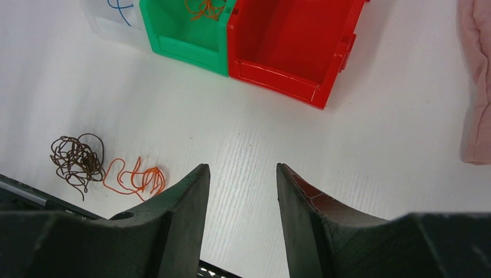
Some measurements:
Q1. So is the adjoining green plastic bin at 197,37 left of the fingers, or right of them? Answer in JSON.
A1. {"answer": "left"}

Q2. Question for the scene: gripper goes 400 millimeters ahead in its facing direction — is the pink cloth at 475,32 still beyond it? Answer in JSON.
A2. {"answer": false}

Q3. How far forward along the tool axis does the adjoining green plastic bin at 197,37 sit relative to the gripper's fingertips in millimetres? Answer in JSON.
A3. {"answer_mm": 256}

Q4. Left of the end effector or right of it, where's the pink cloth at 475,32? Answer in JSON.
A4. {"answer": "right"}

